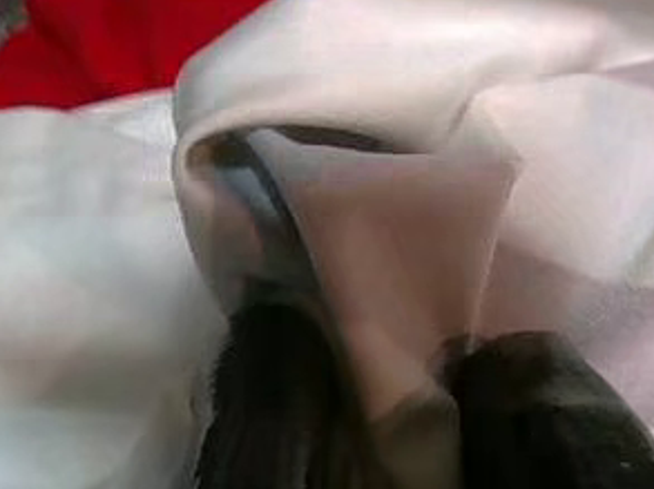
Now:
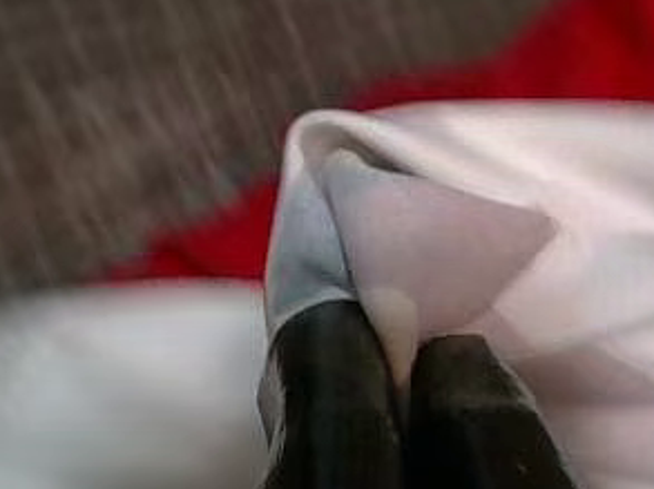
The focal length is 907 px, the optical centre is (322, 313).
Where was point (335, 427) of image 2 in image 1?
on the gripper
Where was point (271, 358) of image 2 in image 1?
on the gripper
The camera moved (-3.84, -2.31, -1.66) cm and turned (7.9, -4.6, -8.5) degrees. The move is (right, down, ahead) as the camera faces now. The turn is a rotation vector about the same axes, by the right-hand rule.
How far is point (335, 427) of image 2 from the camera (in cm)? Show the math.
Match in image 1: it moves with the camera, so can't triangulate
Estimated depth ≈ 7.0 cm
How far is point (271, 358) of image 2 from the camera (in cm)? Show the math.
Match in image 1: it moves with the camera, so can't triangulate
Estimated depth ≈ 8.9 cm
